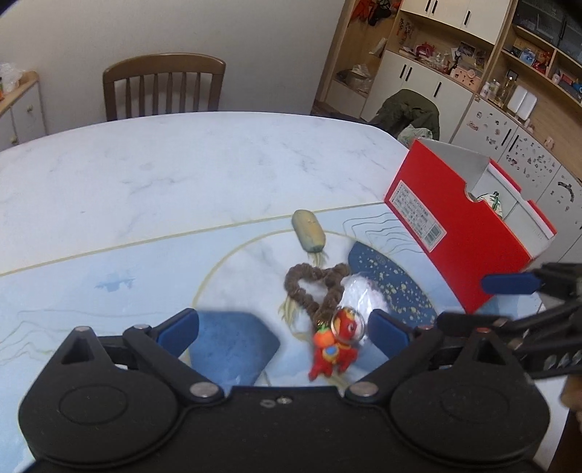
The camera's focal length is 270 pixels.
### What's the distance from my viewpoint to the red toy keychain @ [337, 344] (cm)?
18.7

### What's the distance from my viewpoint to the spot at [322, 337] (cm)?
18.5

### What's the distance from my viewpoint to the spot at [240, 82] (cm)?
101.3

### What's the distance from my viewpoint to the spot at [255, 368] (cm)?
18.4

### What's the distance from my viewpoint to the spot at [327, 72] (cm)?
257.2

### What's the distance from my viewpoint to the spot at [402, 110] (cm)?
133.3

